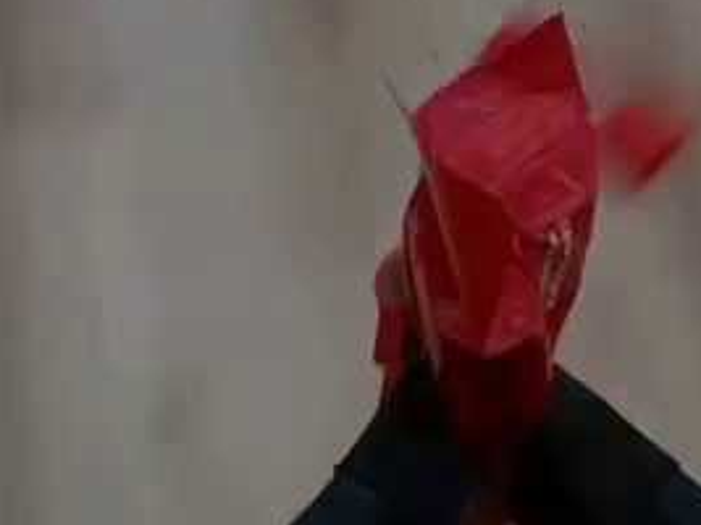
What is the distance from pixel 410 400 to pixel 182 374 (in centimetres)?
22.8

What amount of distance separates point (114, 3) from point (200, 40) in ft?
0.123

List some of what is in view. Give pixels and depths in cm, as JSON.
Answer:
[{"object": "crinkly red wrapped candy", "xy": [494, 221], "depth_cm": 8.3}]

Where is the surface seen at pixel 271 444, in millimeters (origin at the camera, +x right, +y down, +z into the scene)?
(-28, 65, 305)

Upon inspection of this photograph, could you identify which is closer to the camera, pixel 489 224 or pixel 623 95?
pixel 489 224

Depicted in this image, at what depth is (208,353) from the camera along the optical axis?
1.019 ft

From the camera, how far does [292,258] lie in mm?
320

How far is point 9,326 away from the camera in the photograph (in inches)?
12.14

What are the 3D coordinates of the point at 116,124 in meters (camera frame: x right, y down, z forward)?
(-0.089, -0.053, 0.328)

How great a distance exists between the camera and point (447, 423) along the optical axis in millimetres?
85

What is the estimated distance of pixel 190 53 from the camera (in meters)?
0.336

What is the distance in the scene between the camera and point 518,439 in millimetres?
85

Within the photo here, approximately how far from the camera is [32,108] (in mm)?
327

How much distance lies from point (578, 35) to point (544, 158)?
285 mm

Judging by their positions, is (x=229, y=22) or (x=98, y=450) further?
(x=229, y=22)

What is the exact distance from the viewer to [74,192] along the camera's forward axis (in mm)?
321

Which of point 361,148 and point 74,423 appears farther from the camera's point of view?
point 361,148

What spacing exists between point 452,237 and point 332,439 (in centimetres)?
23.2
